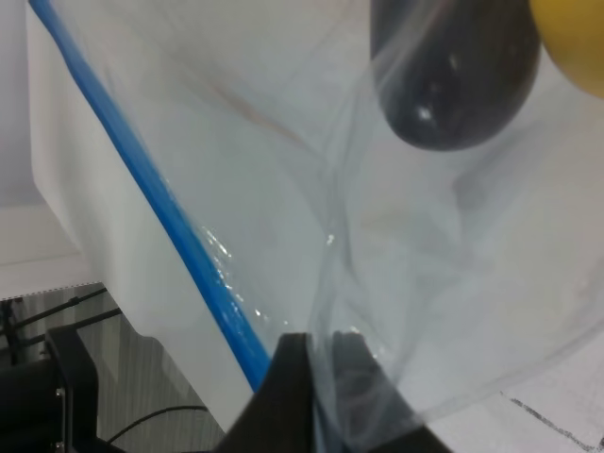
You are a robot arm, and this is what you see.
Input: The point at (92, 367) is how far from the camera? Tell me briefly.
Output: Somewhere near 10.1 cm.
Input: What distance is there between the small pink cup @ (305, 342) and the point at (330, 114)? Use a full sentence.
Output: I don't see any small pink cup in this image.
Input: What is the distance between the camera and the eggplant? Tell me briefly.
Output: Maybe 20.4 cm.
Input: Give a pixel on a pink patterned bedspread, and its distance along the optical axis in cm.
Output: This image doesn't seem to have a pink patterned bedspread in it.
Input: How far does the camera sit from the point at (489, 93)? Tell me briefly.
Output: Depth: 20.4 cm.
